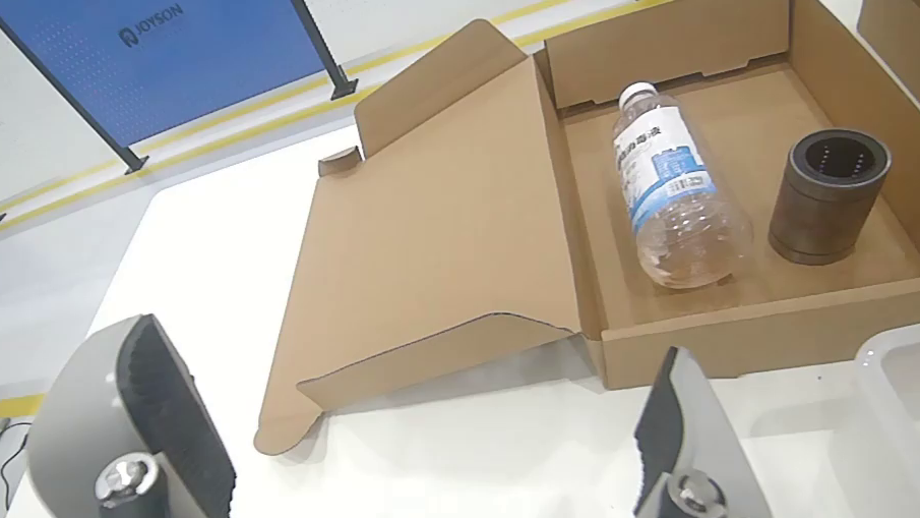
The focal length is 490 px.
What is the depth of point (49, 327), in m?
2.336
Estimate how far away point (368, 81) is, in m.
2.426
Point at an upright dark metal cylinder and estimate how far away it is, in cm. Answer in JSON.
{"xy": [828, 194], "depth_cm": 26.3}
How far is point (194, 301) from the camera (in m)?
0.529
